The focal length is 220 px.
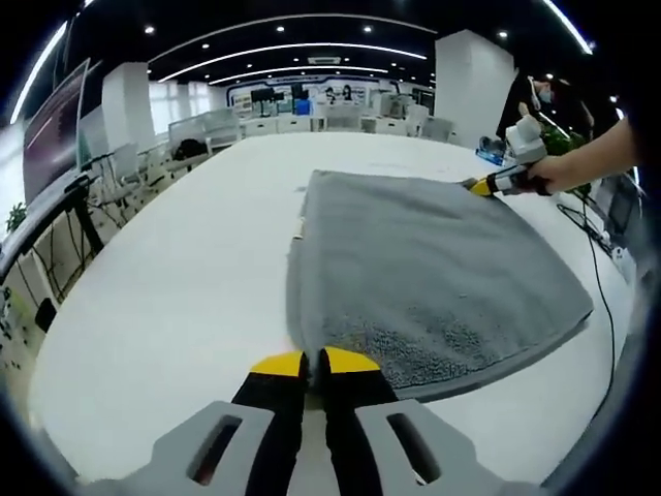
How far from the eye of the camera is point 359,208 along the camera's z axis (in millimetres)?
255

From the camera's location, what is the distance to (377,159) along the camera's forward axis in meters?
0.489

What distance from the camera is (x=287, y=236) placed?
0.743 ft

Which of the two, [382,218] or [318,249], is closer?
[318,249]

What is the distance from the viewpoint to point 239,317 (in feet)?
0.476

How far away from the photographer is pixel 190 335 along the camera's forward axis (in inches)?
5.08

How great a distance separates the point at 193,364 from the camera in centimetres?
11.1

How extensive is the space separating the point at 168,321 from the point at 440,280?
8.69 inches

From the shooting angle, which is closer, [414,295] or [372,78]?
[414,295]

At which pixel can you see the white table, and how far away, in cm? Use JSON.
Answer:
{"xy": [154, 301], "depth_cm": 15.0}

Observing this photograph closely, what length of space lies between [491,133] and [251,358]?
10.952 feet

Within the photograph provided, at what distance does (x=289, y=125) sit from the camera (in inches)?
91.11

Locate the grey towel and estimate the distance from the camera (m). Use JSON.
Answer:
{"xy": [434, 269], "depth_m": 0.168}

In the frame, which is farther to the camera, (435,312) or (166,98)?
(166,98)

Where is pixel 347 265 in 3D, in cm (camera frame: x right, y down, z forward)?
(1.9, 1.1, 17.6)

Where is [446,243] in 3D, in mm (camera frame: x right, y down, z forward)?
(125, -8, 198)

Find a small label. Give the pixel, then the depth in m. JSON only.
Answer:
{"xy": [301, 222], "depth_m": 0.247}

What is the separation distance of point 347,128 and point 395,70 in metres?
4.755

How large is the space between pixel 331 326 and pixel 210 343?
8.4 centimetres

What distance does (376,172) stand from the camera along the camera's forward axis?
40.4 cm
